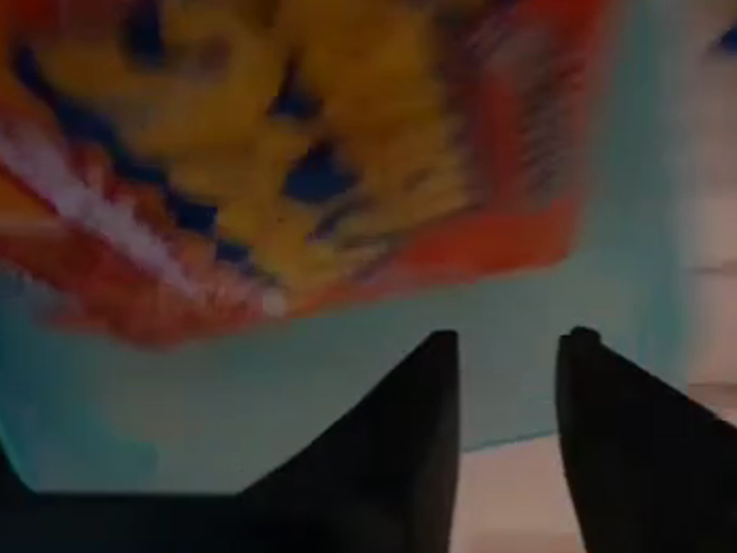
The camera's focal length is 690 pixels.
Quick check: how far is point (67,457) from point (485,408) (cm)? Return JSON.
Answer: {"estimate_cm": 12.5}
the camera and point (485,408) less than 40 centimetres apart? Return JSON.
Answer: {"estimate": true}
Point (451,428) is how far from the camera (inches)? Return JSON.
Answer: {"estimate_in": 3.5}
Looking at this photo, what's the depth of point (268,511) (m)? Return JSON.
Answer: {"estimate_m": 0.037}
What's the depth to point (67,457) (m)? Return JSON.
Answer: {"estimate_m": 0.219}
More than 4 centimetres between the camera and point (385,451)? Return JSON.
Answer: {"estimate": true}
